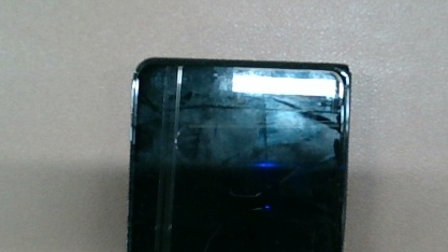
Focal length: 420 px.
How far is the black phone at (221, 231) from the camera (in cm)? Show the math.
True span ≈ 6.7 cm
Opposite edges: (129, 228), (341, 235)
Span in pixels = √((341 − 129)² + (235 − 228)²) = 212 px
Depth = focal length × true span ÷ span in pixels = 420 × 6.7 ÷ 212 = 13.3 cm
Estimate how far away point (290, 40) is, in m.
0.141
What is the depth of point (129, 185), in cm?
13.4
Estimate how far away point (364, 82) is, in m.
0.141
